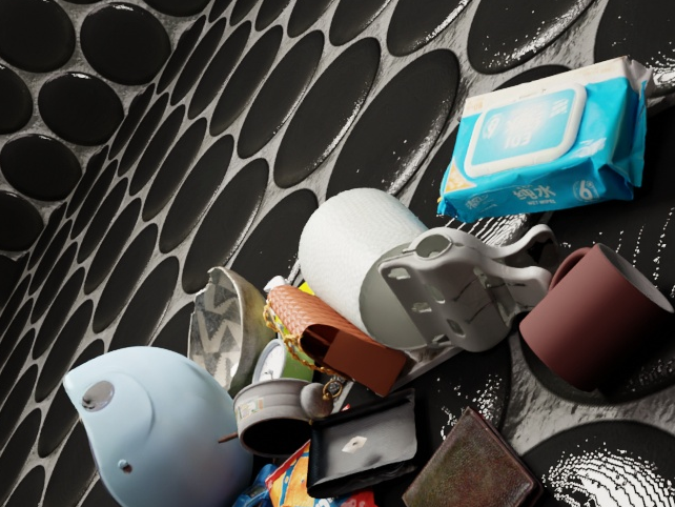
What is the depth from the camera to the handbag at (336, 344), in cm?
98.9
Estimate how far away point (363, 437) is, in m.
0.884
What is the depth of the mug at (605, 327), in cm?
71.4
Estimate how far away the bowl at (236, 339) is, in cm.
123.4
